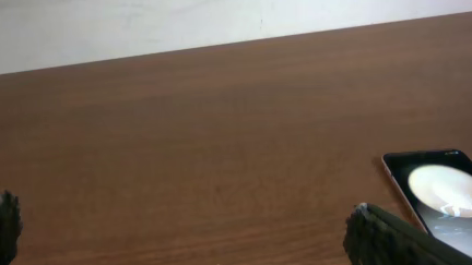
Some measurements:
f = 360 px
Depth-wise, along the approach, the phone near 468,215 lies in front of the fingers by 13.0 centimetres.
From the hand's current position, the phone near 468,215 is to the right.
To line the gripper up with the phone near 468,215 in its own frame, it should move 21.2 centimetres right and 12.9 centimetres down.
